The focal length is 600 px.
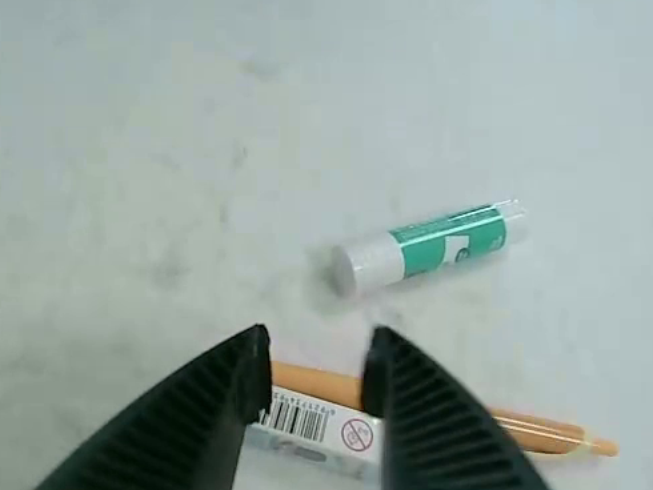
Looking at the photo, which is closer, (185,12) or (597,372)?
(597,372)

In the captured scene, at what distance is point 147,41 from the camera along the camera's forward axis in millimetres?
356

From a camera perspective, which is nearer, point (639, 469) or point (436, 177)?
point (639, 469)

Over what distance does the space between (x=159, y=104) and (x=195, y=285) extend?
0.12m

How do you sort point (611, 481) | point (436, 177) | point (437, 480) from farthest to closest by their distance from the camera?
point (436, 177) → point (611, 481) → point (437, 480)

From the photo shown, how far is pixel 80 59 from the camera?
1.108ft

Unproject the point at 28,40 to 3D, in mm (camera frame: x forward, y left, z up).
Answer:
(338, 167, 115)

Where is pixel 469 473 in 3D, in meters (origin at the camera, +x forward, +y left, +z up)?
(0.092, -0.022, -0.035)

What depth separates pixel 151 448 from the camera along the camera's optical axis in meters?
0.09

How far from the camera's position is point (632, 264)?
1.057ft

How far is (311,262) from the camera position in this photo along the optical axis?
0.939 ft

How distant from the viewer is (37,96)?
1.034 ft

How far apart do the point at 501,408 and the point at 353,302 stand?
0.08 metres

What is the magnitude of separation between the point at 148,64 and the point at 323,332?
0.19 m

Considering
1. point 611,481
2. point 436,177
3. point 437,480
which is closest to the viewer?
point 437,480

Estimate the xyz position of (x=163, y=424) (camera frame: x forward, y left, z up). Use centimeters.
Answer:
(9.7, 2.7, -2.9)

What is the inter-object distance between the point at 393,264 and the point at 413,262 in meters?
0.01

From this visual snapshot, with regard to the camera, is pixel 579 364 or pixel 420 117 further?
pixel 420 117

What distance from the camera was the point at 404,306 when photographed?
0.28 meters

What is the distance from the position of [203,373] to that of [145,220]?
0.18 meters

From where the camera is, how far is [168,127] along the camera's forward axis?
319mm

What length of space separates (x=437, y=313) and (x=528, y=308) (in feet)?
0.15

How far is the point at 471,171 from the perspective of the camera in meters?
0.34
